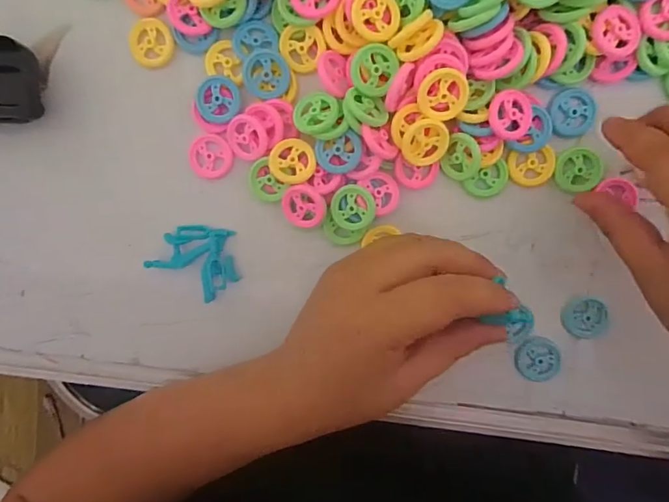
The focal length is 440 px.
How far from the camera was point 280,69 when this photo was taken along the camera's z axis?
0.281 m

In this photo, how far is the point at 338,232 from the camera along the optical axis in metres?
0.299

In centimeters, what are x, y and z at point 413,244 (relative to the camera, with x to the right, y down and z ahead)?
(4.0, -0.3, 22.2)

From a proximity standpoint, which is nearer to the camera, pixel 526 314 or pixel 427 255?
pixel 427 255

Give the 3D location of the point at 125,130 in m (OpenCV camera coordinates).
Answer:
(-0.179, -0.103, 0.374)

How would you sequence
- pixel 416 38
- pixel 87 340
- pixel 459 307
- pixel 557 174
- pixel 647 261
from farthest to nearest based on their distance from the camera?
1. pixel 87 340
2. pixel 557 174
3. pixel 416 38
4. pixel 647 261
5. pixel 459 307

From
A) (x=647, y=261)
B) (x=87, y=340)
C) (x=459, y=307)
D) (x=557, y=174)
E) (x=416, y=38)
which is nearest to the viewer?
(x=459, y=307)

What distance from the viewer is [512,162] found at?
0.286 m

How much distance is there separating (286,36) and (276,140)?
0.065 m

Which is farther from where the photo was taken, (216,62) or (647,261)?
(216,62)

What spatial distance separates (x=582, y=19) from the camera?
256 millimetres

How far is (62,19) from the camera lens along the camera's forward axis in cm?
30.7

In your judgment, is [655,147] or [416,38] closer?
[655,147]

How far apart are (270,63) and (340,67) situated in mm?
45

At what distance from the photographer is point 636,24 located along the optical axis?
0.253 metres

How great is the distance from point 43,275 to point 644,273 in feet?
1.268

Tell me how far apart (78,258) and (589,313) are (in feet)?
1.215

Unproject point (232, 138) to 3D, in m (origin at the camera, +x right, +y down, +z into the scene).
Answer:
(-0.068, -0.075, 0.291)

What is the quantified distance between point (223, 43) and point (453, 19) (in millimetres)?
145

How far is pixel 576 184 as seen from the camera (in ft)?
0.938

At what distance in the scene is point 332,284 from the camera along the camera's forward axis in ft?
0.762

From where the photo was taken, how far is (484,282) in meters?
0.205

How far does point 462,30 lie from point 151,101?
271mm
